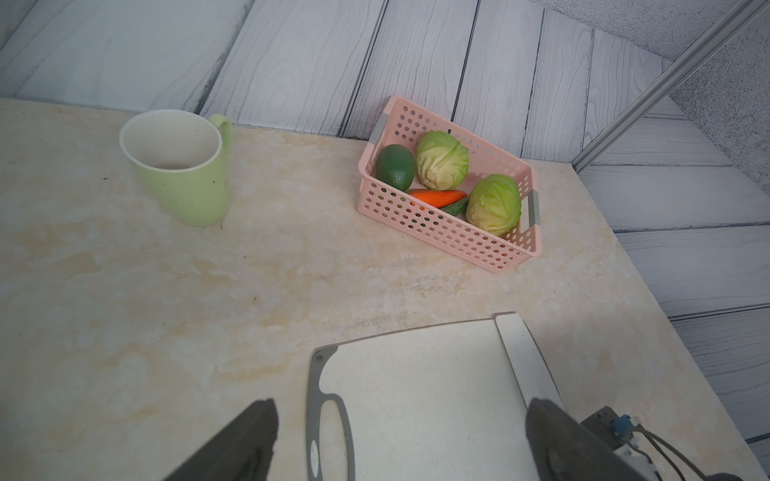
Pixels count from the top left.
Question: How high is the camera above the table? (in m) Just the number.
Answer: 0.33

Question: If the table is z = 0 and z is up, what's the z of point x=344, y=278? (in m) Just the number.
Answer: 0.00

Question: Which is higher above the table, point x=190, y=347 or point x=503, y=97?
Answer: point x=503, y=97

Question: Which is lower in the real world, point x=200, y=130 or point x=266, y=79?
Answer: point x=266, y=79

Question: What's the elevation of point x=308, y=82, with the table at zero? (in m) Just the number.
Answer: 0.06

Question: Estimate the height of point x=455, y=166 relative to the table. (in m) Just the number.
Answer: 0.07

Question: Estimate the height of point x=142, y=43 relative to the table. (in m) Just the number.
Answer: 0.07

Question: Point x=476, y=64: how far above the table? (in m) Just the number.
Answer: 0.14

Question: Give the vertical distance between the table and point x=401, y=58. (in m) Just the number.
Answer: 0.12

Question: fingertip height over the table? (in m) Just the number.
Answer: 0.23

